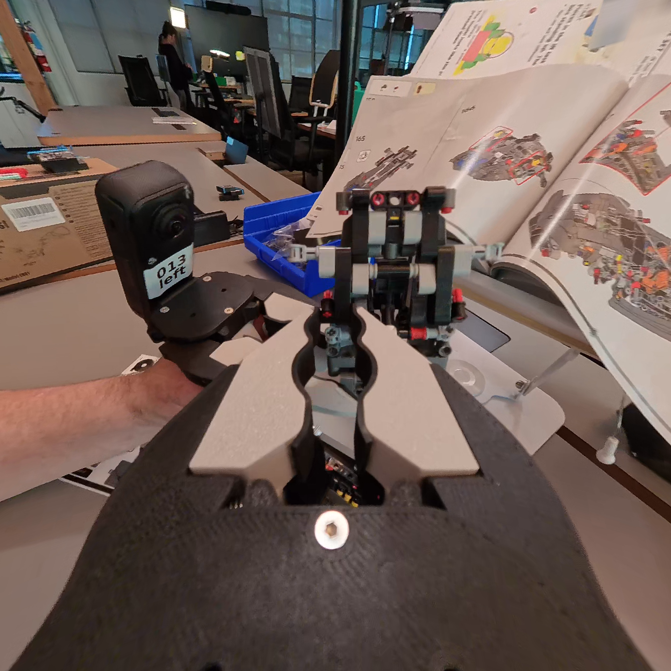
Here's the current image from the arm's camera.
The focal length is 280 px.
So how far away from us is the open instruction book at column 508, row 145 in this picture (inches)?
9.0
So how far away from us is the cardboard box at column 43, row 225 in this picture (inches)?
18.1
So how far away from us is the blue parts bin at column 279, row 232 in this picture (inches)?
22.7
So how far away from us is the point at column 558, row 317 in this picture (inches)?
8.7
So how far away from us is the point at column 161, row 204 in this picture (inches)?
5.7
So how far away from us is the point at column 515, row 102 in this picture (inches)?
9.6
